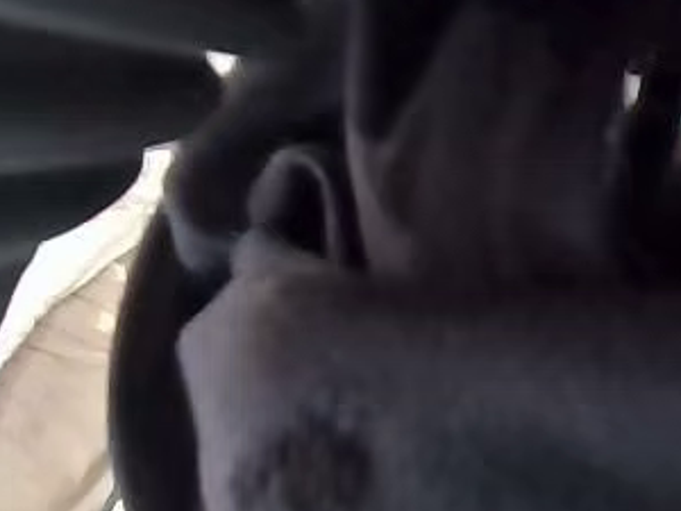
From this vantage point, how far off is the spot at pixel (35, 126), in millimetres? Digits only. 67
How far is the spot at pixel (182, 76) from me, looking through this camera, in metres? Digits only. 0.071
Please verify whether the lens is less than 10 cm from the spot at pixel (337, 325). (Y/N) Y
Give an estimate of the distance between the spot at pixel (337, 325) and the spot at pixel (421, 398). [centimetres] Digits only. 1.1
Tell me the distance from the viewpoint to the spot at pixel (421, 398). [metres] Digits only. 0.060
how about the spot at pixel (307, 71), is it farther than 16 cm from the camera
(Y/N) N
